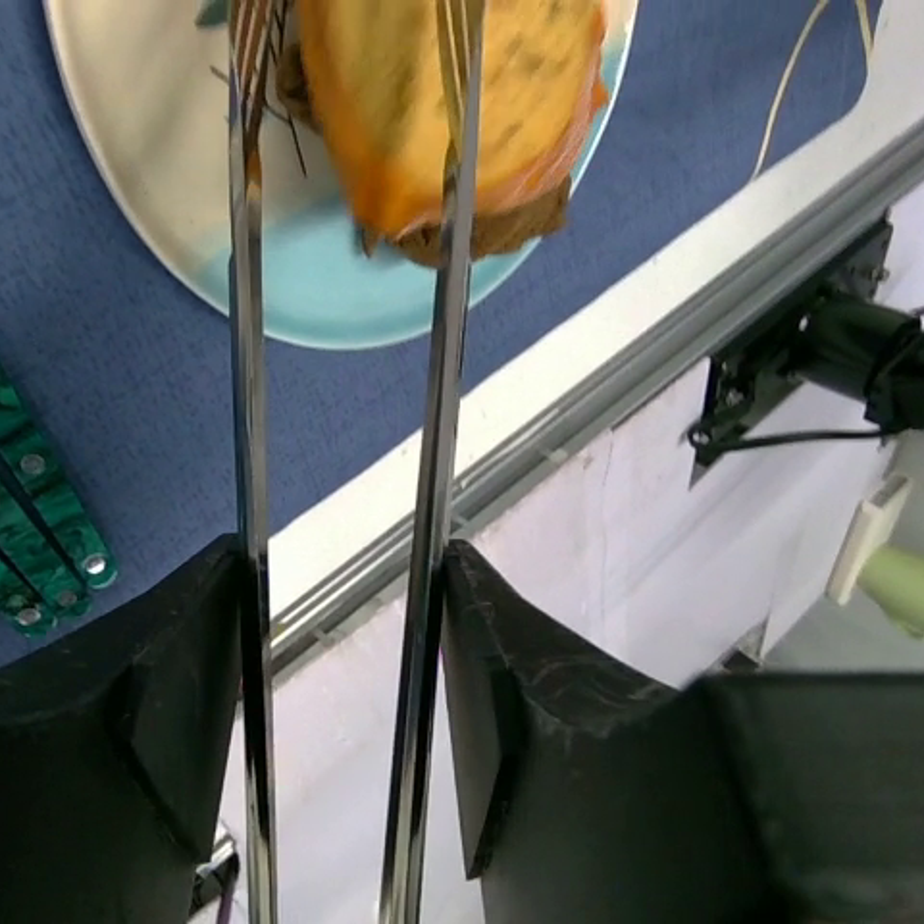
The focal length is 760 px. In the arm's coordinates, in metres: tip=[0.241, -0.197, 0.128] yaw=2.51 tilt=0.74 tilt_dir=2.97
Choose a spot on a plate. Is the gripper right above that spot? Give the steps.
Plate: at (143, 62)
Where the gripper would land: (117, 364)
Error right in the image ≈ 0.019 m
Error up in the image ≈ 0.078 m
Image right, in the arm's axes = (cos(yaw), sin(yaw)) = (cos(2.51), sin(2.51)) = (-0.807, 0.590)
Image up, in the arm's axes = (-sin(yaw), cos(yaw)) = (-0.590, -0.807)
Move = error right * image right + error up * image up = 0.019 * (-0.807, 0.590) + 0.078 * (-0.590, -0.807) = (-0.061, -0.052) m
Target = tip + move = (0.241, -0.197) + (-0.061, -0.052) = (0.180, -0.249) m
Length of the move = sqrt((-0.061)^2 + (-0.052)^2) = 0.080 m
Lined up (within 0.02 m)? 0.080 >= 0.02, so no
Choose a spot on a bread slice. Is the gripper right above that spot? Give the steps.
Bread slice: at (370, 52)
Where the gripper would land: (117, 364)
Error right in the image ≈ 0.048 m
Error up in the image ≈ 0.082 m
Image right, in the arm's axes = (cos(yaw), sin(yaw)) = (cos(2.51), sin(2.51)) = (-0.807, 0.590)
Image up, in the arm's axes = (-sin(yaw), cos(yaw)) = (-0.590, -0.807)
Move = error right * image right + error up * image up = 0.048 * (-0.807, 0.590) + 0.082 * (-0.590, -0.807) = (-0.087, -0.038) m
Target = tip + move = (0.241, -0.197) + (-0.087, -0.038) = (0.154, -0.235) m
Length of the move = sqrt((-0.087)^2 + (-0.038)^2) = 0.095 m
Lined up (within 0.02 m)? 0.095 >= 0.02, so no
